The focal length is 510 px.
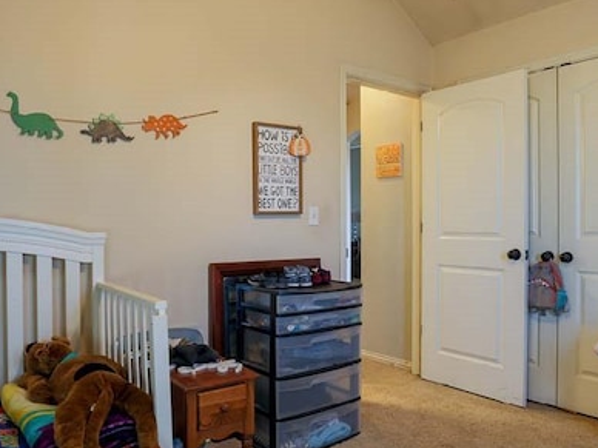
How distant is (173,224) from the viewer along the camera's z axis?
2.57 metres

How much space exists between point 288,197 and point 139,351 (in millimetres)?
1379

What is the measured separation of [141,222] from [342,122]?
1.41 m

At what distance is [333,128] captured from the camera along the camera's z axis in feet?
10.4

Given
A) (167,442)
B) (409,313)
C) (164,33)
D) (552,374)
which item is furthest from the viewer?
(409,313)

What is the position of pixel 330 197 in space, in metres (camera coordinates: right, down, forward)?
(0.20, -0.16, 3.15)

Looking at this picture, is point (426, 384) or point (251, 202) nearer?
point (251, 202)

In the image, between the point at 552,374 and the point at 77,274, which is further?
the point at 552,374

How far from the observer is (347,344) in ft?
8.62

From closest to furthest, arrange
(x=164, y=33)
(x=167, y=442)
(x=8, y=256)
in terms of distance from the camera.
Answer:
(x=167, y=442) < (x=8, y=256) < (x=164, y=33)

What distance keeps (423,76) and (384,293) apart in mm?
1666

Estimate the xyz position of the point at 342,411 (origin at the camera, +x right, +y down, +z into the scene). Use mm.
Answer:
(227, 956, 2582)

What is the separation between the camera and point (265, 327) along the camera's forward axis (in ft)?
8.04

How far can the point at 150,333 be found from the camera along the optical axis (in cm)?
172

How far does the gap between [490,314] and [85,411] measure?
95.1 inches

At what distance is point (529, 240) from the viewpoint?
10.1ft

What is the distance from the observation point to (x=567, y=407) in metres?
2.92

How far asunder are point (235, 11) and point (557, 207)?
85.2 inches

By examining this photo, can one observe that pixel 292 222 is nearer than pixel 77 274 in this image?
No

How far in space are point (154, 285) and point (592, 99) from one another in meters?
2.58

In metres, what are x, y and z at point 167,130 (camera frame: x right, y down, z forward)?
(-0.65, -0.46, 2.54)

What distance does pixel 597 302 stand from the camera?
279cm

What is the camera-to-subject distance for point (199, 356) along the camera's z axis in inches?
83.5
